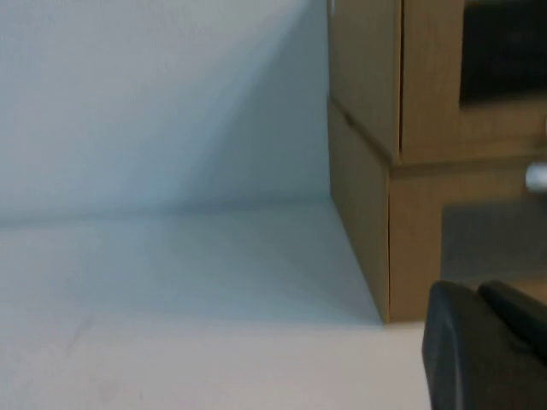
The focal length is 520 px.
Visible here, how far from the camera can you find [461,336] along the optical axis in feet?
0.29

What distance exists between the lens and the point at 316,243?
1.766 ft

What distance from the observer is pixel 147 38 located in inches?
22.59

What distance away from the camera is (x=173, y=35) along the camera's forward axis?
1.885 feet

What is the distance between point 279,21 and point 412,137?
0.29 m

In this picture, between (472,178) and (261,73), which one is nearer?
(472,178)

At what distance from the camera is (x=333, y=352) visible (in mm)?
377

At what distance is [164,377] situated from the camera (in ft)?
1.19

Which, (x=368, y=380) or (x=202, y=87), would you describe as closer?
(x=368, y=380)

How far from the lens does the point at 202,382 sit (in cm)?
35.5

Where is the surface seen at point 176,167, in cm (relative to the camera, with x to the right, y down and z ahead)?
(-11.2, -5.4, 63.4)

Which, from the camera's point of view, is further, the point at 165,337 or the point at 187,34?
the point at 187,34

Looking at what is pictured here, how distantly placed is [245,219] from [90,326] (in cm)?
23.4

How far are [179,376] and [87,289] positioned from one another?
16.3 cm

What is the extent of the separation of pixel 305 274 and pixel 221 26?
0.956 ft

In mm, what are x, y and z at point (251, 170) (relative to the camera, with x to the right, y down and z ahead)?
(-20, -51, 640)

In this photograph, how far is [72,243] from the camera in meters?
0.58

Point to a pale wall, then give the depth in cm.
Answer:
[153,93], 59.8 cm
